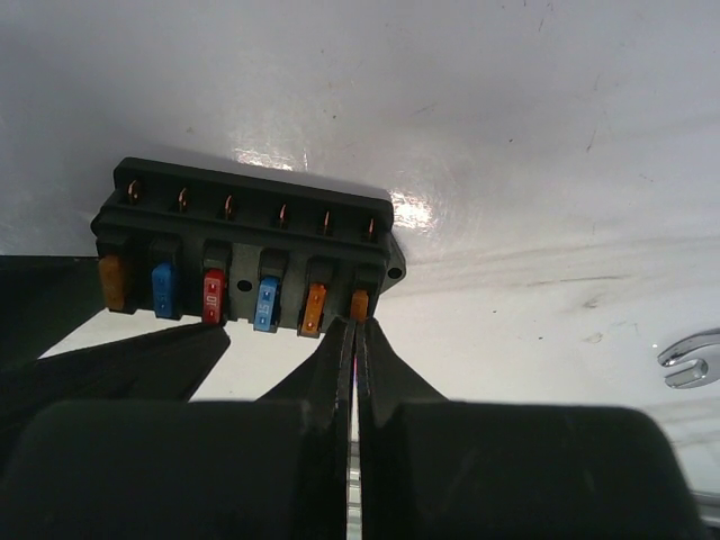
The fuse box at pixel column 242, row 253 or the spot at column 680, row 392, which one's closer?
fuse box at pixel column 242, row 253
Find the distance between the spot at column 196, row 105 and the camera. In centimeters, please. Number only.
13.8
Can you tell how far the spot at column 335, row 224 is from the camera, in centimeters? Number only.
14.9
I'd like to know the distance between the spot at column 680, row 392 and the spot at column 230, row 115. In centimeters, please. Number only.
25.7
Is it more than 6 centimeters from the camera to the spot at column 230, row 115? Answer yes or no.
yes
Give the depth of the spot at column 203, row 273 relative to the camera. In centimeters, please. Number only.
14.1
